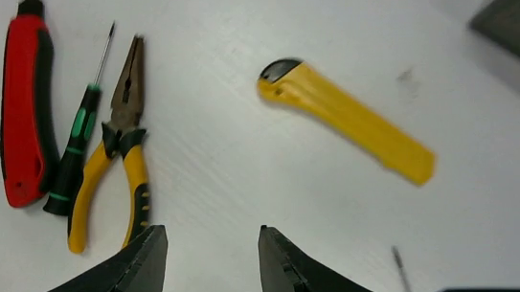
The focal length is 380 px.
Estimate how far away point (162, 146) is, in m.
0.27
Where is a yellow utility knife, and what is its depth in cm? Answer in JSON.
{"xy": [287, 81], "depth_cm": 24.4}
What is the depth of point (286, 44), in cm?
25.7
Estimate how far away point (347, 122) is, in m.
0.24
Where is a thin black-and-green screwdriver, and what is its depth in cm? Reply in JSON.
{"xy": [68, 178], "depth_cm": 26.7}
